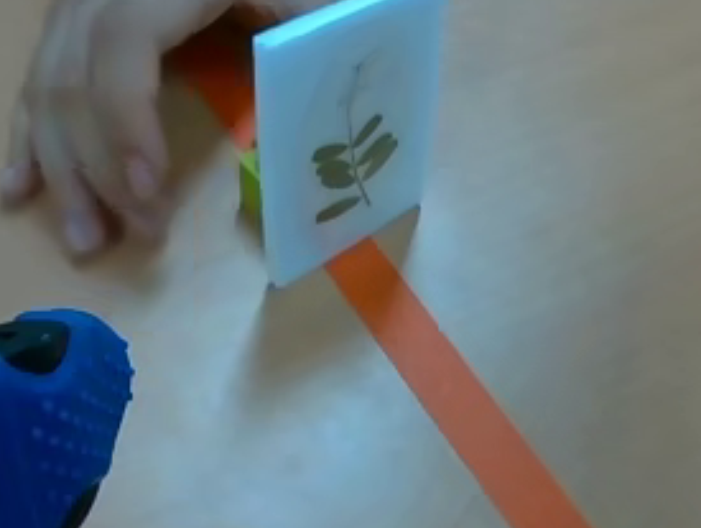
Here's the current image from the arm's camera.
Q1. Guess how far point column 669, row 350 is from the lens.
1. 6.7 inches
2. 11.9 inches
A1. 2

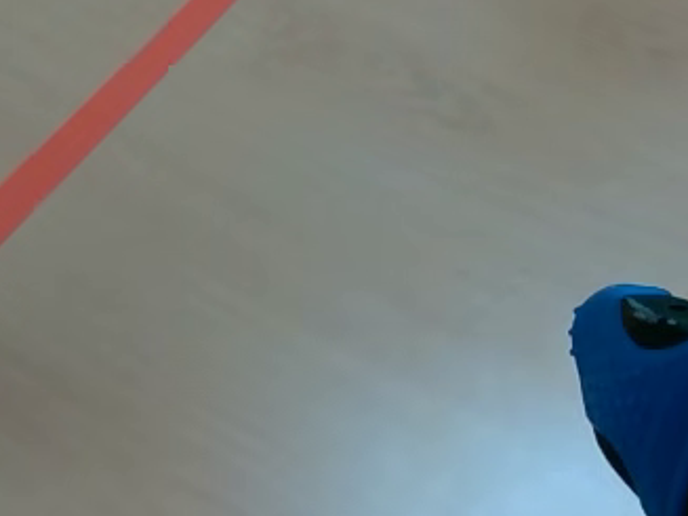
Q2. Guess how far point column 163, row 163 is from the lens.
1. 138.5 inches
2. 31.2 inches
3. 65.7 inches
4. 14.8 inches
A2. 4

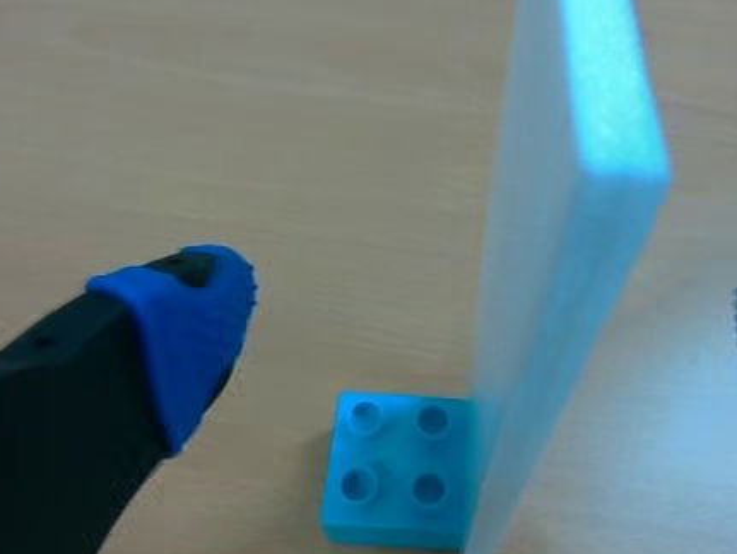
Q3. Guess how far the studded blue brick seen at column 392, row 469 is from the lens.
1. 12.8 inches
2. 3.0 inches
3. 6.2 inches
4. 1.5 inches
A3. 3

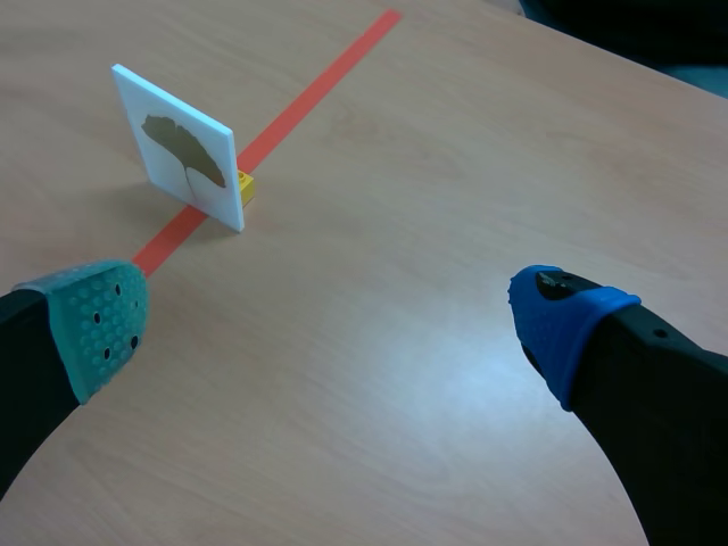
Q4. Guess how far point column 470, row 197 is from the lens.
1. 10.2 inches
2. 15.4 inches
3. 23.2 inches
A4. 2

